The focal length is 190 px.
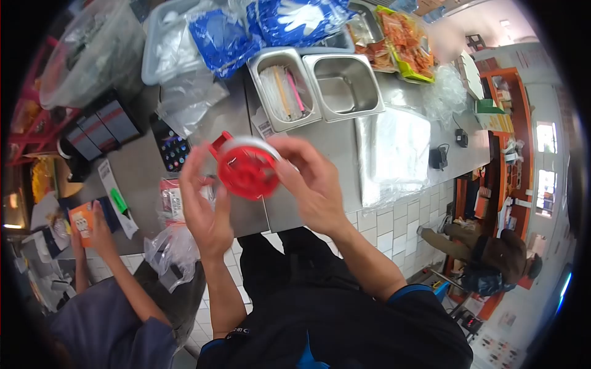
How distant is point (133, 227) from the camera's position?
1.209 ft

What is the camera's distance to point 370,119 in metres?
0.470

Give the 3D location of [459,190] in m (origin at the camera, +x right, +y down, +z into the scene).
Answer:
(1.844, -0.005, 1.485)

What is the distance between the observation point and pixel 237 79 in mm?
453

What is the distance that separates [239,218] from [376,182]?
0.434 metres

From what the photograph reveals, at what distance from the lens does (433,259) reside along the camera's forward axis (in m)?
1.665

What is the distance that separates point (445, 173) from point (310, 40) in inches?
27.39

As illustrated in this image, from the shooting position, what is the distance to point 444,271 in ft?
5.908

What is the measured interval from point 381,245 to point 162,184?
1.660 metres

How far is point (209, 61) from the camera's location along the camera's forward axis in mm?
271

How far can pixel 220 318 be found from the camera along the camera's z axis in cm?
29.3

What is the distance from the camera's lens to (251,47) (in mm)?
295

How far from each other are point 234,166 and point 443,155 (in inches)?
27.88

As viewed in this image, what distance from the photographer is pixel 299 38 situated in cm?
31.2

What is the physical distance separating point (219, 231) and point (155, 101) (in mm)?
377

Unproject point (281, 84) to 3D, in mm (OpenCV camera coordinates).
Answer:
(-25, -234, 371)

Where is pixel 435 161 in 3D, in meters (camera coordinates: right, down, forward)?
(0.528, -0.108, 0.549)
